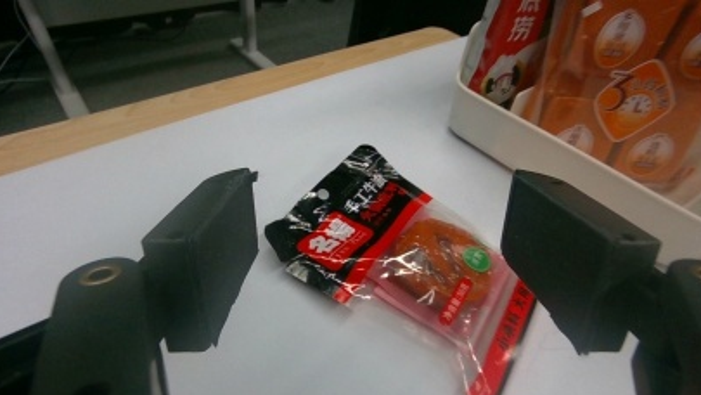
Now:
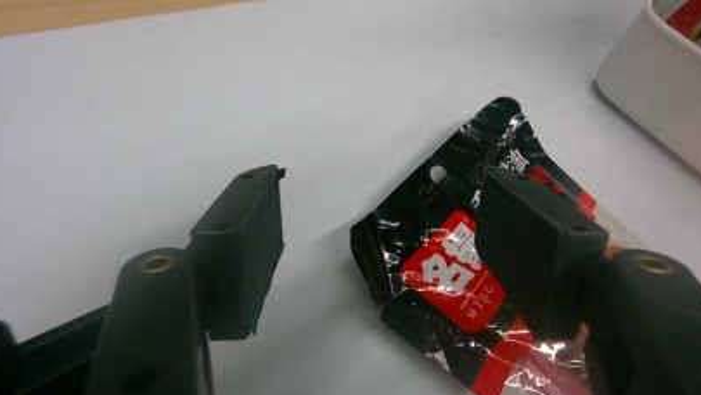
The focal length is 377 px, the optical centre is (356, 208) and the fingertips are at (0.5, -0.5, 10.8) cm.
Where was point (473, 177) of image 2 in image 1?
[346, 193]
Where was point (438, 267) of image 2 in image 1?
[319, 241]
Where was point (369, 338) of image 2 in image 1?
[283, 284]
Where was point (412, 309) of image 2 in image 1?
[304, 264]
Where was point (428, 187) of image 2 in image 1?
[316, 201]
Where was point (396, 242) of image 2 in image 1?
[295, 231]
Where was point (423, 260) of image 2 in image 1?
[311, 239]
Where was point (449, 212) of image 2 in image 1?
[328, 213]
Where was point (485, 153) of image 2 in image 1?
[354, 178]
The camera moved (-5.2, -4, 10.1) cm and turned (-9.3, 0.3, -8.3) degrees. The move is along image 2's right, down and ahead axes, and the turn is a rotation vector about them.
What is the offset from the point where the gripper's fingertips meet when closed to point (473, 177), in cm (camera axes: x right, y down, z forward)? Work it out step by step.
In image 1: (346, 193)
Lens distortion: small
Without the rotation = (346, 193) rotated by (9.3, -0.3, 8.3) degrees = (351, 129)
Shift in x = 351 - 473 = -122 px
Pixels from centre = 351 - 356 = -5 px
Depth = (focal length * move right - pixels from centre * move ahead) / shift = (377 * (-5.2) - (-5) * 10.1) / (-122) = (-1960.4 - (-50.5)) / (-122) = -1909.9 / (-122) = 15.7 cm
Right of the camera = (x - centre x) * depth / focal length = (473 - 356) * 15.7 / 377 = 4.9 cm
Down from the camera = (y - centre y) * depth / focal length = (177 - 208) * 15.7 / 377 = -1.3 cm
Offset = (right, down, depth) - fingertips = (4.9, -1.3, 15.7) - (0.5, -0.5, 10.8) = (4.4, -0.8, 4.9) cm
Between the fingers? no
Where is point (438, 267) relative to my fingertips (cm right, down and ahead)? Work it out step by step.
In image 1: (319, 241)
Lens distortion: small
Without the rotation = (319, 241) rotated by (9.3, -0.3, 8.3) degrees = (317, 174)
Shift in x = 317 - 438 = -121 px
Pixels from centre = 317 - 356 = -39 px
Depth = (focal length * move right - pixels from centre * move ahead) / shift = (377 * (-5.2) - (-39) * 10.1) / (-121) = (-1960.4 - (-393.9)) / (-121) = -1566.5 / (-121) = 12.9 cm
Right of the camera = (x - centre x) * depth / focal length = (438 - 356) * 12.9 / 377 = 2.8 cm
Down from the camera = (y - centre y) * depth / focal length = (267 - 208) * 12.9 / 377 = 2.0 cm
Offset = (right, down, depth) - fingertips = (2.8, 2.0, 12.9) - (0.5, -0.5, 10.8) = (2.3, 2.5, 2.1) cm
Between the fingers? no
